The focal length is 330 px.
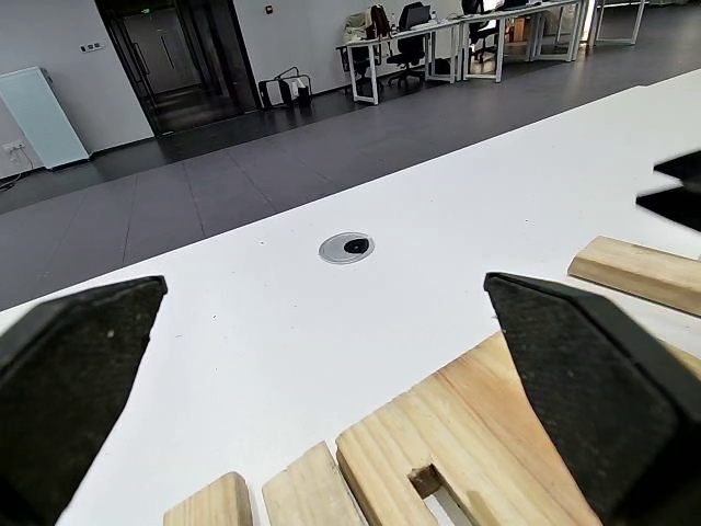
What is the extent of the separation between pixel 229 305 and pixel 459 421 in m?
0.241

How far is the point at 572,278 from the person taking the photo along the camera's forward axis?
28.0 cm

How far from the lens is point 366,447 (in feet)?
0.543

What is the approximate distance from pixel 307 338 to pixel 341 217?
215 millimetres

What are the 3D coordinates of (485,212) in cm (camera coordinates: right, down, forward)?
(16.8, -7.6, 40.0)

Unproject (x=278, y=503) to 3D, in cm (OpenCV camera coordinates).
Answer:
(-3.2, 10.8, 15.7)

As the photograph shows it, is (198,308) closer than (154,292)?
No

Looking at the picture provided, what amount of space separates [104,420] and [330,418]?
0.518 feet

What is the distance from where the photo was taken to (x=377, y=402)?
215 millimetres

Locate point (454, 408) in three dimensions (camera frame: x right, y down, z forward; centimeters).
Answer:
(5.8, 7.1, 17.8)

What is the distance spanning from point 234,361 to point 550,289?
24.7 cm

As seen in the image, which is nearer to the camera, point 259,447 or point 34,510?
point 34,510

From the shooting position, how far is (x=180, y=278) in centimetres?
38.7

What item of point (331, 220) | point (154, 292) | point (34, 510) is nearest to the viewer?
point (34, 510)

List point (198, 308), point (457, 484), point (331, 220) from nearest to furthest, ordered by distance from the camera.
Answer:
1. point (457, 484)
2. point (198, 308)
3. point (331, 220)

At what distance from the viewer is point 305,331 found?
0.282 metres

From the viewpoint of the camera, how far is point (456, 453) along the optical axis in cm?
16.0

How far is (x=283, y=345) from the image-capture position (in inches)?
10.75

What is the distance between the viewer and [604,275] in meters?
0.252

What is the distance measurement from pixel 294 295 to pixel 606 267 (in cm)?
26.1

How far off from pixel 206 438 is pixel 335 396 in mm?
87

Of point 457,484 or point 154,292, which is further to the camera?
point 457,484

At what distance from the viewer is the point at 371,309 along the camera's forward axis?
291mm
